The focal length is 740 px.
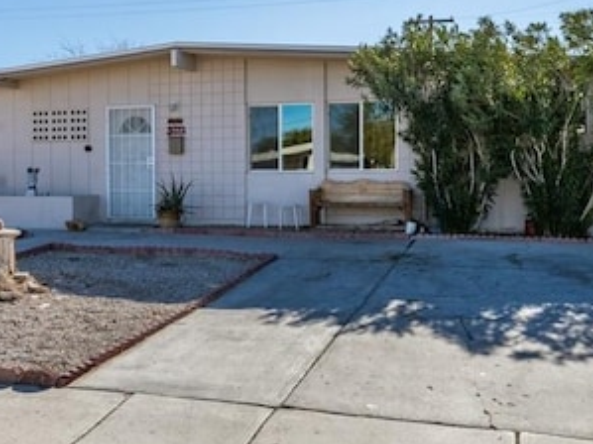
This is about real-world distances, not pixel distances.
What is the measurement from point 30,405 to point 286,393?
1694 millimetres

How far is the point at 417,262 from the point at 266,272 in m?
1.96

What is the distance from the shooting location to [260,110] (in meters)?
13.7

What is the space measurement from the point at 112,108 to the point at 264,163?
133 inches

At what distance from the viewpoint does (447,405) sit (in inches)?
190

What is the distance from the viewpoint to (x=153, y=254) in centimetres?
1076

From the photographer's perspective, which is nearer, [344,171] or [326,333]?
[326,333]

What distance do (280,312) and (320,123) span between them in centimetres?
669

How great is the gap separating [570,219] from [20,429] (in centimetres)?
953

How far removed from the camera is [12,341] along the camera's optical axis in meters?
6.14

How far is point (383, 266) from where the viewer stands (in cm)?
948

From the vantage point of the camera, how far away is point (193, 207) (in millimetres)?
14167

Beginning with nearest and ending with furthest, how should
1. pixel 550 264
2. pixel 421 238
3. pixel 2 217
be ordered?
pixel 550 264, pixel 421 238, pixel 2 217

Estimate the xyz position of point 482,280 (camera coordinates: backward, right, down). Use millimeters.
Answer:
(-8519, 2070, 642)

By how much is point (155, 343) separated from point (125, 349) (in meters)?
0.29

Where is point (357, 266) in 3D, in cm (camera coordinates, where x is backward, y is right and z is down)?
(-952, 77, 56)

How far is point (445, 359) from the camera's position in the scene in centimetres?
574

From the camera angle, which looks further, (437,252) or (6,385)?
(437,252)

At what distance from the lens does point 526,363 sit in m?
5.64

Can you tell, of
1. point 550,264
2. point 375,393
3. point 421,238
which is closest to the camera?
point 375,393

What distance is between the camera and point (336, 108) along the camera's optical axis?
44.1 ft

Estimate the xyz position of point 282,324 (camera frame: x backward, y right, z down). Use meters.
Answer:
(-6.90, -0.14, 0.93)

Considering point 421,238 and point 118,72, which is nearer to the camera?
point 421,238
